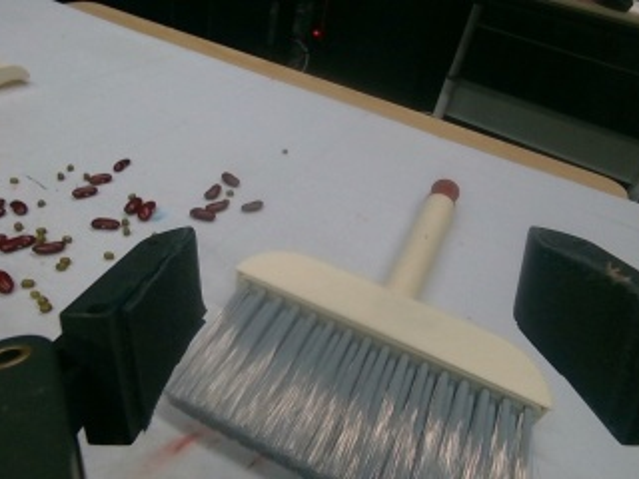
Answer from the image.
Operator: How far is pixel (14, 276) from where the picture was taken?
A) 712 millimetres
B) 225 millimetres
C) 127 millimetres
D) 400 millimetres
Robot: B)
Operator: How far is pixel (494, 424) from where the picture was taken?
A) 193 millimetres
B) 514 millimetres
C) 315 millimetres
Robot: A)
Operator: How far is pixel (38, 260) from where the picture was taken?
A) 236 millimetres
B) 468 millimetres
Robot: A)
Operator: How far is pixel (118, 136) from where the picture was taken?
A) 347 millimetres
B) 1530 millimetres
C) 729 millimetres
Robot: A)
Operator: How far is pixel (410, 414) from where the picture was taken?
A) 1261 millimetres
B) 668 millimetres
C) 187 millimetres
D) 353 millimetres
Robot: C)
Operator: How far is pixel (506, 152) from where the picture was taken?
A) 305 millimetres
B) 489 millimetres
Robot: B)
